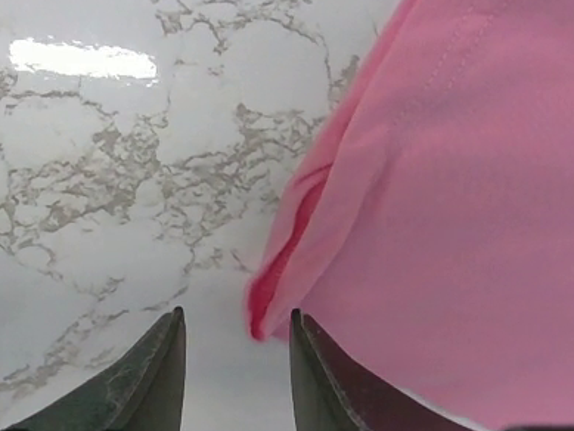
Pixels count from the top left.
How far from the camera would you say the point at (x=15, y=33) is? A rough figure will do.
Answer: 16 cm
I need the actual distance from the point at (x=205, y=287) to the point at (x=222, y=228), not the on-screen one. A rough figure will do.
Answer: 2 cm
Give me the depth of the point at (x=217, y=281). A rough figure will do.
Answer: 19 cm
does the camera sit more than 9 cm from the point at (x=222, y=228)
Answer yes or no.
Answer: yes
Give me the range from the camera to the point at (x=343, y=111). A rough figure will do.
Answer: 17 cm
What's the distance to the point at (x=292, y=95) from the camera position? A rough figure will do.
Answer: 17 cm
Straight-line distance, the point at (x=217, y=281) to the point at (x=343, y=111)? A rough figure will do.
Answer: 7 cm
